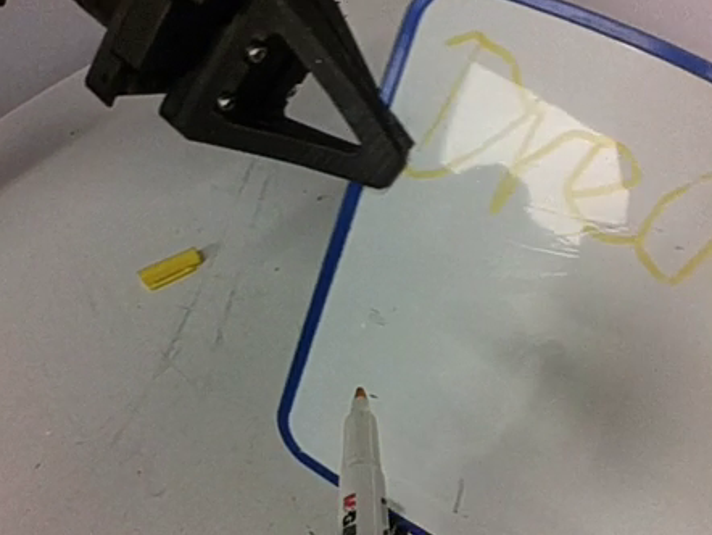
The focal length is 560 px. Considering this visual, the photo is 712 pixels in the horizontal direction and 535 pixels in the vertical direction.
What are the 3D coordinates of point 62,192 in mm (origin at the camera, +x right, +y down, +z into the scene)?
(-235, -61, 401)

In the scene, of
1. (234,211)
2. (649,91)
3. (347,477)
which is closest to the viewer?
(347,477)

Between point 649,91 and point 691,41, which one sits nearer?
point 649,91

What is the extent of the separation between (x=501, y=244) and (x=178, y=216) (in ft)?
0.862

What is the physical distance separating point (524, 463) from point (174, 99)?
0.605 ft

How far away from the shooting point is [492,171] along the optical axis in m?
0.175

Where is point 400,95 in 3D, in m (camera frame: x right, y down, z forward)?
(0.015, -0.059, 0.184)

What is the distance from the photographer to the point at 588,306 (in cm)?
16.8

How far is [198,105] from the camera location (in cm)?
18.3

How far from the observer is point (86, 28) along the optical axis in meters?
0.505

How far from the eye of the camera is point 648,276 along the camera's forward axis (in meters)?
0.157

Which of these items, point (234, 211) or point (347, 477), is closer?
point (347, 477)

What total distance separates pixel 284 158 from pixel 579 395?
0.131m

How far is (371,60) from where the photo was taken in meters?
0.490

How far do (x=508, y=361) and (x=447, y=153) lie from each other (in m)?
0.074

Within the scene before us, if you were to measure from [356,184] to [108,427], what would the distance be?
20.0 centimetres

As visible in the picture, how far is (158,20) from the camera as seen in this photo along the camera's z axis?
157 millimetres

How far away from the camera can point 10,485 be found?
0.850 feet

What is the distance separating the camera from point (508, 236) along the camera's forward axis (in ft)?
0.581

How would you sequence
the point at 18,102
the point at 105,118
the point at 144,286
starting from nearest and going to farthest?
1. the point at 144,286
2. the point at 105,118
3. the point at 18,102

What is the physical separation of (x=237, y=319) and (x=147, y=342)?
5.7 cm

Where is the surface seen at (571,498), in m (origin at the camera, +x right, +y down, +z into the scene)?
(0.081, 0.086, 0.185)
